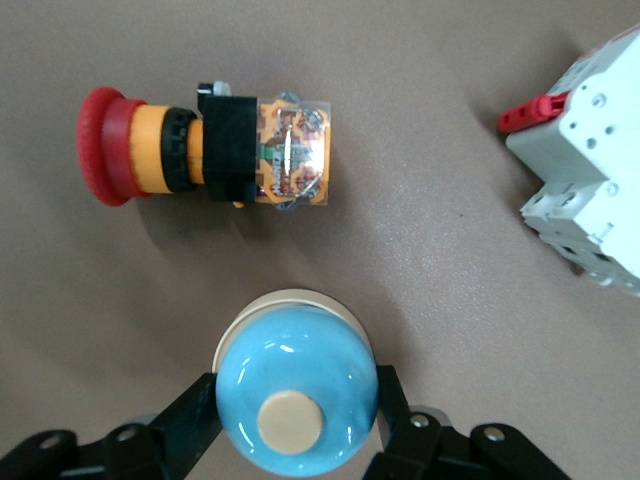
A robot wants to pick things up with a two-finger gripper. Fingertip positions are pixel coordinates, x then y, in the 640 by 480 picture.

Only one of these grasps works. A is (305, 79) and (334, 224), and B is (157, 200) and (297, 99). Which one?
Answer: A

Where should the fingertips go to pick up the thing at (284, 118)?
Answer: [[225, 60], [226, 237]]

